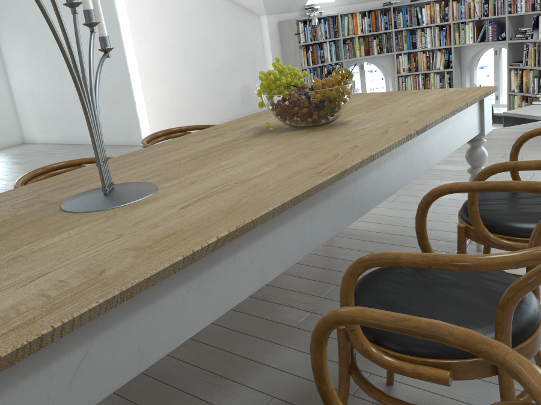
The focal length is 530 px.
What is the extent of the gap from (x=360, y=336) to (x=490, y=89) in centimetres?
160

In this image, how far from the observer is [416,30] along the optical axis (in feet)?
29.5

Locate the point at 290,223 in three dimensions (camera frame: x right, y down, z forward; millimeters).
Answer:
(49, 51, 1305)

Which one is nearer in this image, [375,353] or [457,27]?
[375,353]

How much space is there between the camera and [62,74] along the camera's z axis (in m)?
7.63

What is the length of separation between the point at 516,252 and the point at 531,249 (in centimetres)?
3

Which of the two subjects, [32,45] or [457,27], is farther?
[457,27]

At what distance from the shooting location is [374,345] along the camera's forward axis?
124 cm

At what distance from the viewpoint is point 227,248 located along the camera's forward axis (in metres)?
1.13

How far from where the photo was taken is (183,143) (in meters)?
2.13

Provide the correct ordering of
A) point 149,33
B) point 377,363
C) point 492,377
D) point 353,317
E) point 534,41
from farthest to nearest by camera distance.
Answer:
point 534,41
point 149,33
point 492,377
point 377,363
point 353,317

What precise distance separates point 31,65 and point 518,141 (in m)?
7.81

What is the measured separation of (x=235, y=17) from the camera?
792 centimetres

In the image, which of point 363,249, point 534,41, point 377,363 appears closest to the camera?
point 377,363

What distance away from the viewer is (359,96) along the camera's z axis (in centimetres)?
275

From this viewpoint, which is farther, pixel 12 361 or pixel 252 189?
pixel 252 189

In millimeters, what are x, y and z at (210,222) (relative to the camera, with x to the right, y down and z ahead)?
(-128, 42, 1140)

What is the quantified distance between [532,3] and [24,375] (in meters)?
8.31

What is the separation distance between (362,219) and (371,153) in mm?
1798

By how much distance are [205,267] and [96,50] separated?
21.8 ft

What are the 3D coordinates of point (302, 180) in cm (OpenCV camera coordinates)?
(8, -6, 136)

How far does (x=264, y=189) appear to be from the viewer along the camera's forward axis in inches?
52.1

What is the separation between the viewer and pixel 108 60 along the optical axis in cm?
689
